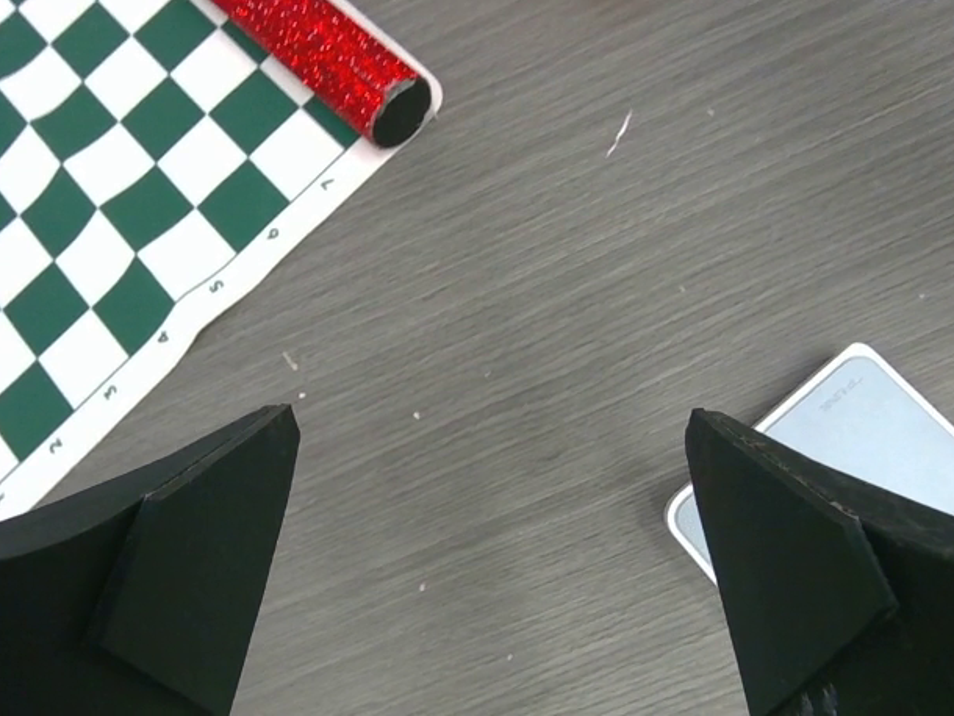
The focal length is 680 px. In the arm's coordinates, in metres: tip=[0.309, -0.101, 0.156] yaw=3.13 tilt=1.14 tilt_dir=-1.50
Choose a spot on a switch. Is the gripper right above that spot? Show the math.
Switch: pixel (857, 435)
Where the gripper would land: (550, 471)
Offset right in the image ≈ 0.116 m
Offset up in the image ≈ 0.009 m
Image right, in the arm's axes = (cos(yaw), sin(yaw)) = (cos(3.13), sin(3.13)) = (-1.000, 0.012)
Image up, in the arm's axes = (-sin(yaw), cos(yaw)) = (-0.012, -1.000)
Move = offset right × image right + offset up × image up = 0.116 × (-1.000, 0.012) + 0.009 × (-0.012, -1.000) = (-0.116, -0.008) m
Goal = tip + move = (0.309, -0.101) + (-0.116, -0.008) = (0.193, -0.109) m
Length of the move = √((-0.116)² + (-0.008)²) = 0.116 m
Lined up (within 0.02 m)? 0.116 ≥ 0.02, so no
